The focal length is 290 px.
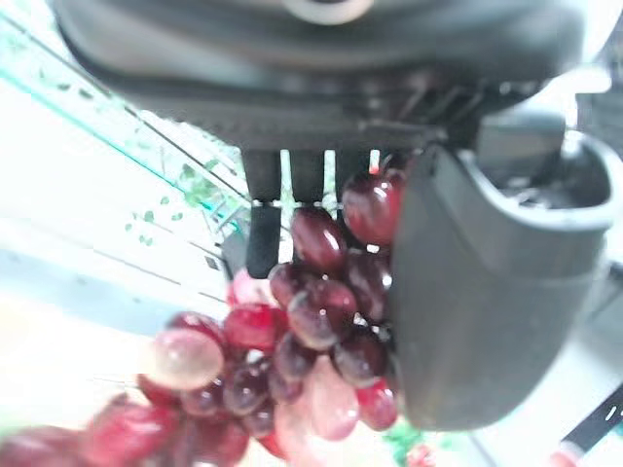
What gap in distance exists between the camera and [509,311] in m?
0.055

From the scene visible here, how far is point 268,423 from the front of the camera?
0.118 meters

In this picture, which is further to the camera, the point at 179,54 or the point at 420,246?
the point at 420,246

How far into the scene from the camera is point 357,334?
3.69 inches

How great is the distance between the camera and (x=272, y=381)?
0.112m

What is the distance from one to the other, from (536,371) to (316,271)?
0.215 feet

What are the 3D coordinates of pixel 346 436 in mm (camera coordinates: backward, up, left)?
(-104, -69, -7)

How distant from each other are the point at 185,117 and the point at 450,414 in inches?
3.60

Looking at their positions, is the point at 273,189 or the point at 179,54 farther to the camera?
the point at 273,189

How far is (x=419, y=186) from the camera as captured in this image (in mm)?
61

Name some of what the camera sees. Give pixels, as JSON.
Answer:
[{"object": "red grapes", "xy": [312, 332]}]

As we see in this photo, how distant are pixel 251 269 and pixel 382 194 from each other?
6.7 cm

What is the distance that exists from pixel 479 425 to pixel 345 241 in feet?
0.215

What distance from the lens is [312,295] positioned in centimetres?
9.4

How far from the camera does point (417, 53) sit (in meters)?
0.042

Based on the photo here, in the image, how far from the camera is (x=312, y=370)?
10.4 centimetres

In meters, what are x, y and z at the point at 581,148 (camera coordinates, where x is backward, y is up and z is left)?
(-0.054, 0.017, -0.047)

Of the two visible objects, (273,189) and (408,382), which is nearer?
(408,382)
